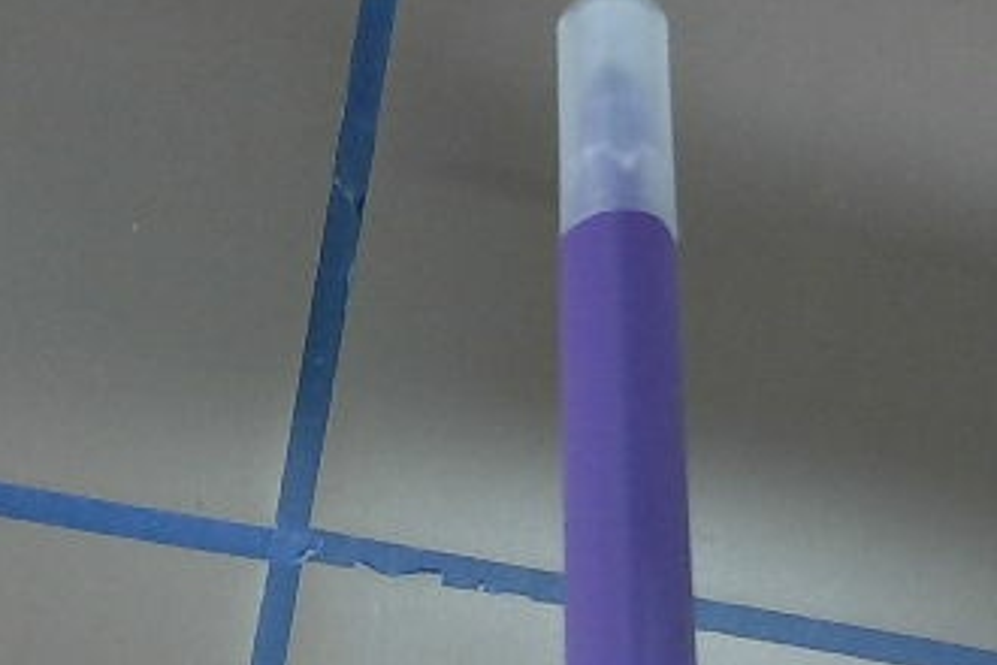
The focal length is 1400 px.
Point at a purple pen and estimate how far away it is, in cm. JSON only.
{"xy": [629, 581], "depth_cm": 16.8}
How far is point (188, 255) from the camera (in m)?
0.398
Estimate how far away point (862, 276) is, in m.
0.409
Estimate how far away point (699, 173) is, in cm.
40.1
